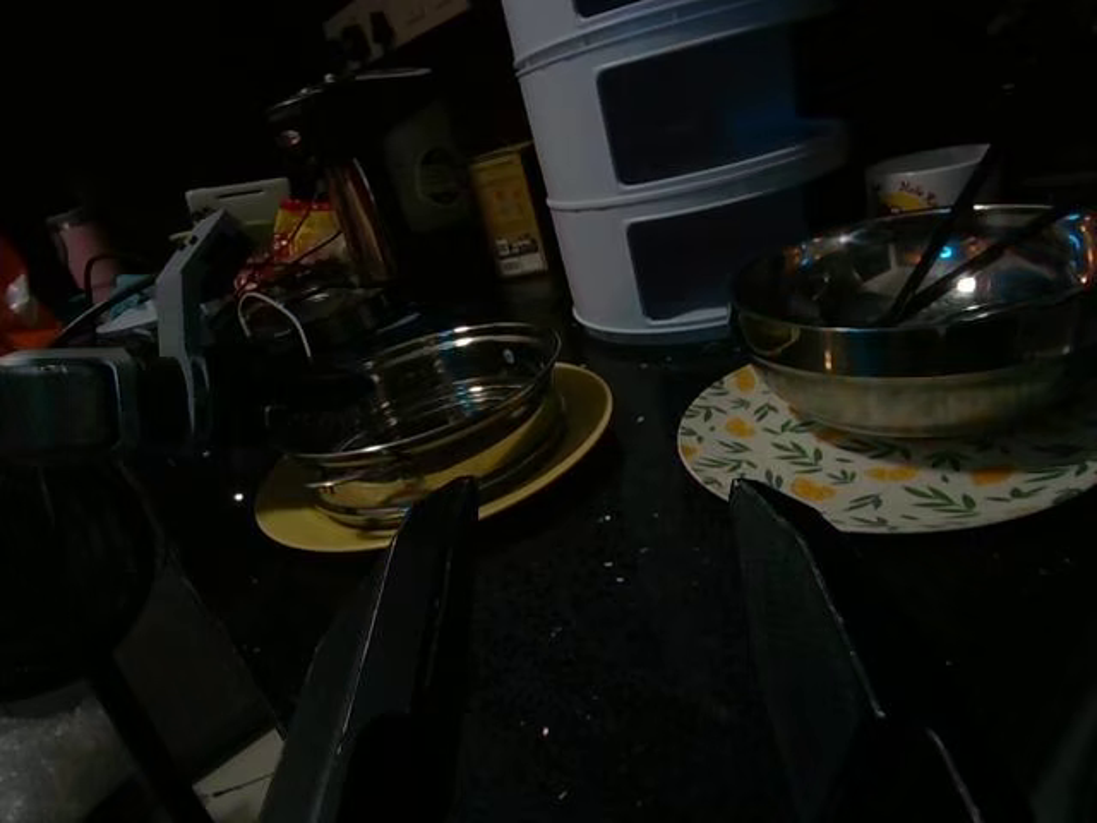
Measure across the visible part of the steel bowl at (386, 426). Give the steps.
Real size ~ 14.2 cm
Edges: (292, 456), (551, 376)
Size in pixels = sqrt((551 - 292)**2 + (456 - 376)**2) = 271 px
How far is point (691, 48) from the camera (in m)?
0.433
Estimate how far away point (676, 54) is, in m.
0.439
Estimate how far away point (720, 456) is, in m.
0.333
